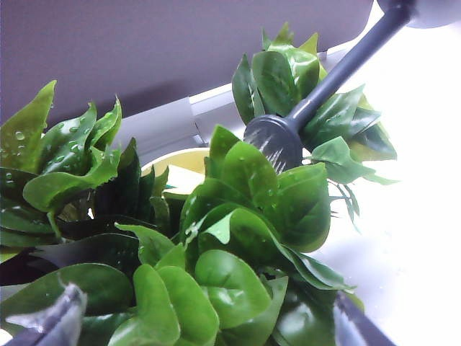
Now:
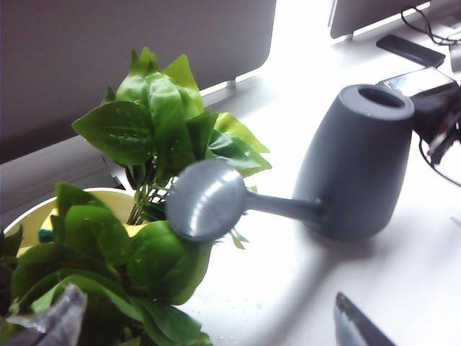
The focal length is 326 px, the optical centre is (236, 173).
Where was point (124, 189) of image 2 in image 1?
hidden
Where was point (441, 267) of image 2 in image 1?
out of view
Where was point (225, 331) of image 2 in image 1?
hidden
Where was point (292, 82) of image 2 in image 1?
[387, 55]
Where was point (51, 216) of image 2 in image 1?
[205, 158]
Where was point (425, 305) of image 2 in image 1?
out of view
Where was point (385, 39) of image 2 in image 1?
out of view
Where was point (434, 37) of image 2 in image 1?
out of view
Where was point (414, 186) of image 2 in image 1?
out of view
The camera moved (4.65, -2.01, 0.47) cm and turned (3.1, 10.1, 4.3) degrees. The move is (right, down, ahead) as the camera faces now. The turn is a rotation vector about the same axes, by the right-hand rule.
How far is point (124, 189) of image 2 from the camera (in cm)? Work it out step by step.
Same point in image 1: hidden, so can't triangulate
Estimated depth ≈ 51.3 cm
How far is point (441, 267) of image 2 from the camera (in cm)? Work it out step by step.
Same point in image 1: out of view, so can't triangulate
Estimated depth ≈ 44.4 cm
